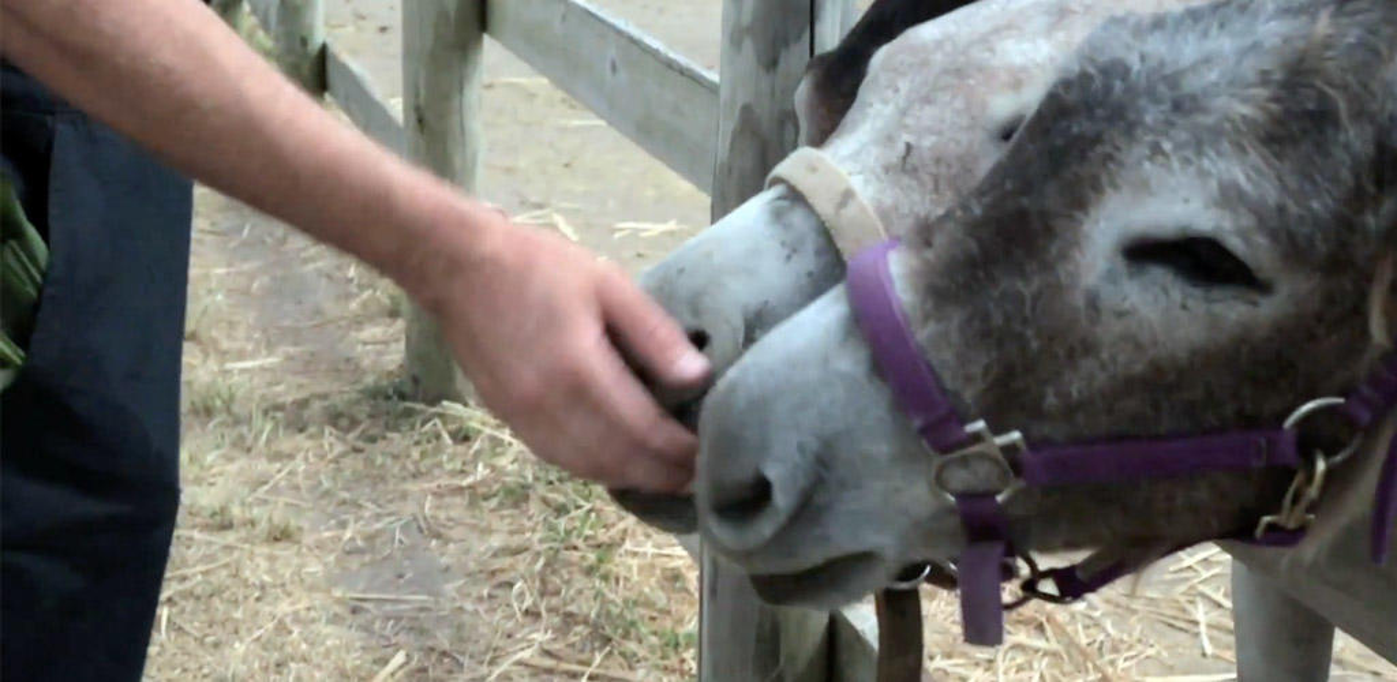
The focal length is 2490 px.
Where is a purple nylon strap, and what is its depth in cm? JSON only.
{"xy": [1158, 457], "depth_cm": 133.7}
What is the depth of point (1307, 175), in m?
1.282
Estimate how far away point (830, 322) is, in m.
1.334
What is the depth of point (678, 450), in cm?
132.0
